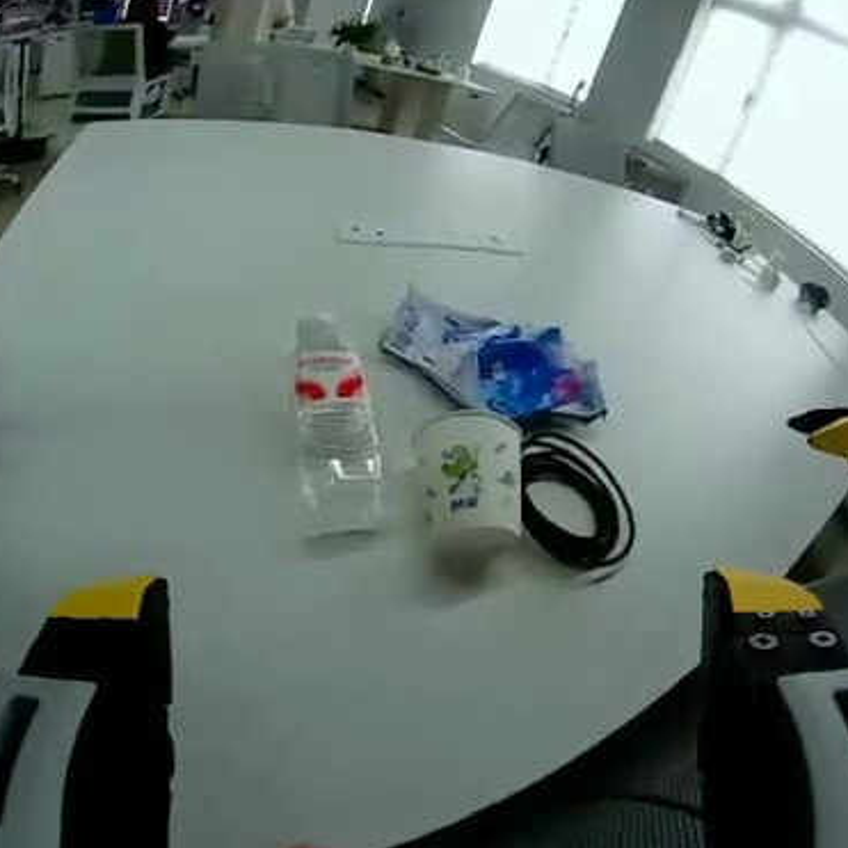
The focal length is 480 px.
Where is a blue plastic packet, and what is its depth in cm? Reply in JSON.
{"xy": [522, 373], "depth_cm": 42.4}
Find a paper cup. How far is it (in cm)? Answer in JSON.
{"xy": [465, 449], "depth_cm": 29.0}
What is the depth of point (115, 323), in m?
0.353
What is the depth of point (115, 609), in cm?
7.7
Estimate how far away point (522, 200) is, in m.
0.949
